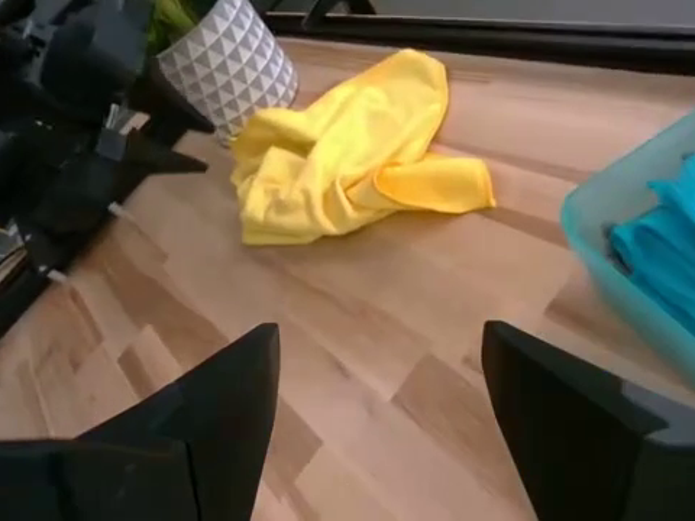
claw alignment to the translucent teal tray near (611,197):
Right 12.2 centimetres, up 0.5 centimetres.
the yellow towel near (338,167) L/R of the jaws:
Left.
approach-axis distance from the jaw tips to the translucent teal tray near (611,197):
13.0 centimetres.
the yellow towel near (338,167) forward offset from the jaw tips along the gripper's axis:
29.2 centimetres.
